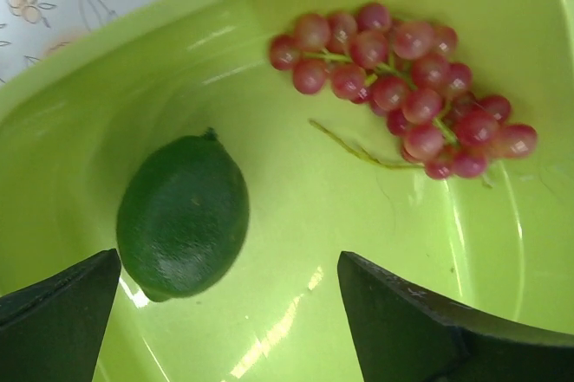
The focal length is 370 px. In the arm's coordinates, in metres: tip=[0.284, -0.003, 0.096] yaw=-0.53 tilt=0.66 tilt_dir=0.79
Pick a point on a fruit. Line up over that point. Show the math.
Fruit: at (183, 210)
Spot straight below the gripper: (216, 237)
Gap right in the image ~ -0.015 m
Gap up in the image ~ 0.014 m
Image right, in the arm's axes = (cos(yaw), sin(yaw)) = (cos(-0.53), sin(-0.53)) = (0.863, -0.506)
Image up, in the arm's axes = (-sin(yaw), cos(yaw)) = (0.506, 0.863)
Move = gap right * image right + gap up * image up = -0.015 * (0.863, -0.506) + 0.014 * (0.506, 0.863) = (-0.006, 0.020) m
Target = tip + move = (0.284, -0.003) + (-0.006, 0.020) = (0.278, 0.017) m
Distance to move = sqrt((-0.006)**2 + 0.020**2) = 0.021 m
Lined up before moving (within 0.02 m)? 0.021 >= 0.02, so no
